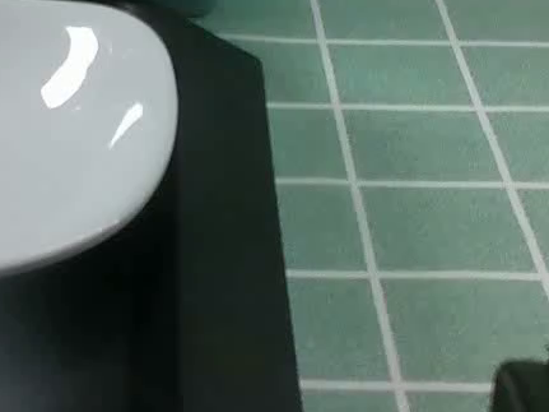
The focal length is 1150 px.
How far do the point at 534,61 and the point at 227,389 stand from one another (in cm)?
19.9

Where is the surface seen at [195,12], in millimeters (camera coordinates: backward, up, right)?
(-406, 69, -28)

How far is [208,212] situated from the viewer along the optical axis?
0.916ft

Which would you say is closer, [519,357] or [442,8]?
[519,357]

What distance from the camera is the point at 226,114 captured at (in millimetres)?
309

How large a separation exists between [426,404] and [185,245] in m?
0.069

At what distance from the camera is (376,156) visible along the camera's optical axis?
348 mm

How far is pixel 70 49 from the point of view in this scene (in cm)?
33.9

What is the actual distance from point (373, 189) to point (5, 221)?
0.106 meters

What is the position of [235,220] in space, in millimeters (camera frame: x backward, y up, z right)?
(-278, -3, -10)

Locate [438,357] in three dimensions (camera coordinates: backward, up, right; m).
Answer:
(-0.290, -0.037, 0.041)

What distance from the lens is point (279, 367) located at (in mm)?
245

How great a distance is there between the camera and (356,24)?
40.2 cm

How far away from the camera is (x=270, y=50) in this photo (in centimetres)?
38.9

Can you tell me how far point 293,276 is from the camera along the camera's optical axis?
0.309m

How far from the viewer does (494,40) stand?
0.399 meters

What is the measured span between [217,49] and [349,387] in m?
0.109

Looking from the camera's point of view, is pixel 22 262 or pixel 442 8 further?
pixel 442 8

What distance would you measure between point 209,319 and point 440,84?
0.156 m

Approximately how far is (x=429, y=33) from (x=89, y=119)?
0.135 m
